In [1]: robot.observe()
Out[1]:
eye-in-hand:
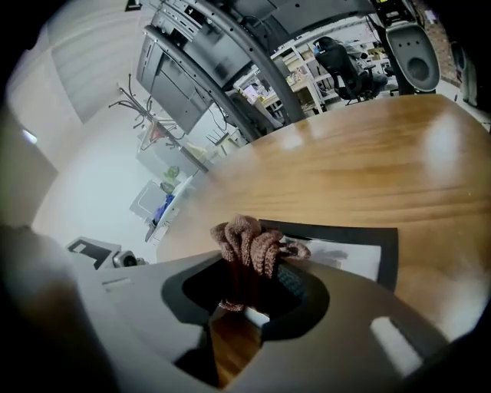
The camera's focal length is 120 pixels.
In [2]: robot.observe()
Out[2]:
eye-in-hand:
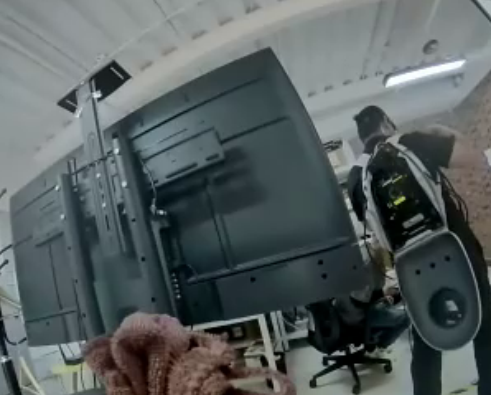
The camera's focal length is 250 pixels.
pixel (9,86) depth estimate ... 1400 mm.
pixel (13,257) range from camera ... 722 mm.
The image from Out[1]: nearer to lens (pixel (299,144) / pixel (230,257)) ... Pixel (230,257).
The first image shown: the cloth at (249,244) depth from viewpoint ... 85 mm.
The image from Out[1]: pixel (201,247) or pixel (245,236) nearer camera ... Pixel (245,236).
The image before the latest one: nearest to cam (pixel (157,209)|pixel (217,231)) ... Pixel (217,231).
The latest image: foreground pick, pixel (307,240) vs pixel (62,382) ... Pixel (307,240).
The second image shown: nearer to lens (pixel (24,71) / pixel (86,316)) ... Pixel (86,316).
